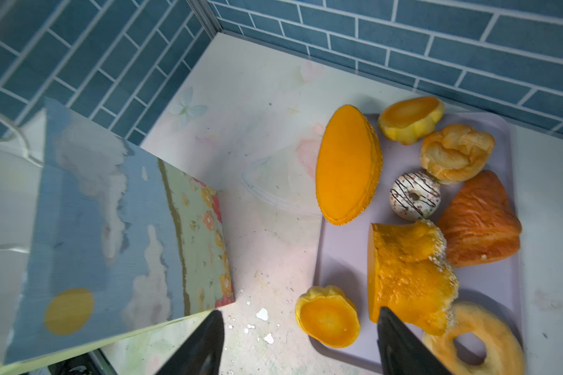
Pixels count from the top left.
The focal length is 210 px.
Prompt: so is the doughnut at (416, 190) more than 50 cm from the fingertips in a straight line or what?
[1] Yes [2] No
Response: [2]

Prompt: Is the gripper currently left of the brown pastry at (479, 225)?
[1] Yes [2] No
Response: [1]

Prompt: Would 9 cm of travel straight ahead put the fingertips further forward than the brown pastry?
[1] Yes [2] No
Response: [2]

